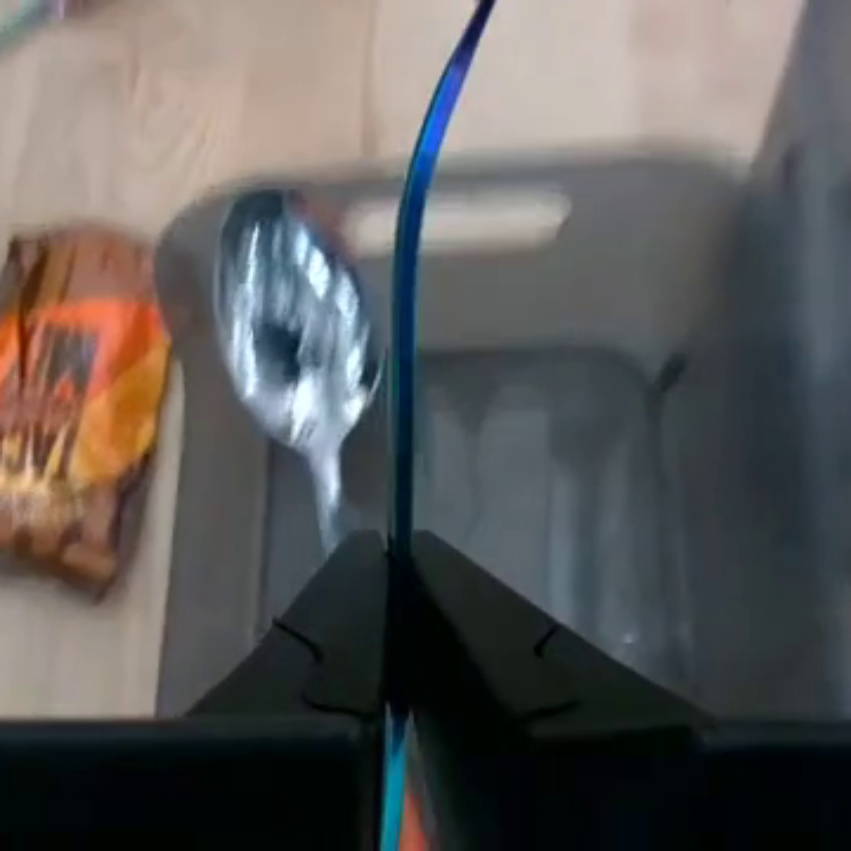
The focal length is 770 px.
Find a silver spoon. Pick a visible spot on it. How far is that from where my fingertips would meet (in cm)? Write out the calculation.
Where the fingertips would meet: at (387, 562), depth ≈ 10.9 cm
Silver spoon: at (301, 353), depth ≈ 19.0 cm
Forward = object depth − fingertip depth = 19.0 − 10.9 = 8.1 cm
Right of the fingertips ≈ -1.3 cm
Down from the fingertips ≈ -3.8 cm
Straight-line distance = √(forward² + right² + down²) = √(8.1² + (-1.3)² + (-3.8)²) = 9.0 cm
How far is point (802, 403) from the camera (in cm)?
15.3
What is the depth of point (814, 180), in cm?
15.7
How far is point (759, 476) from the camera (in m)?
0.17
